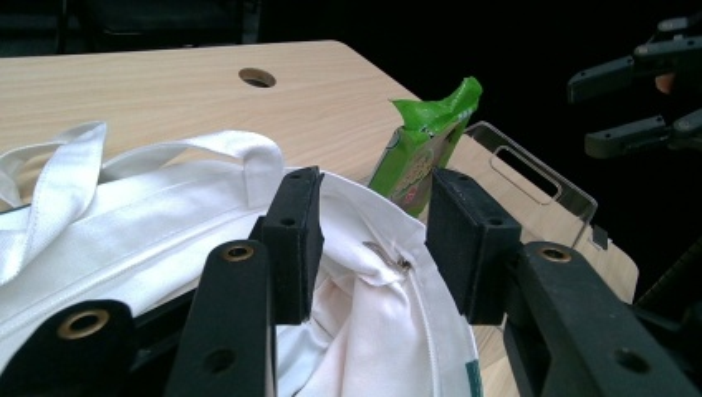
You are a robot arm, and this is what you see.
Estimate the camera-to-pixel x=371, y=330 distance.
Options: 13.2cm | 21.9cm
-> 21.9cm
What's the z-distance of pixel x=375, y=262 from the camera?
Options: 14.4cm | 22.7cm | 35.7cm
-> 22.7cm
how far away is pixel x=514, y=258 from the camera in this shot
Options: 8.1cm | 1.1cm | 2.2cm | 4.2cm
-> 8.1cm
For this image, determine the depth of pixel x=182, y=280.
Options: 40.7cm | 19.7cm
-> 19.7cm
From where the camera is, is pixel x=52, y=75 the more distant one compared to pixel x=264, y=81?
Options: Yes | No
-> No
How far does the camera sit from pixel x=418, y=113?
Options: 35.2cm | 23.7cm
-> 23.7cm
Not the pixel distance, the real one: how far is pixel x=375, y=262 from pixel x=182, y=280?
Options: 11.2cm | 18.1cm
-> 11.2cm
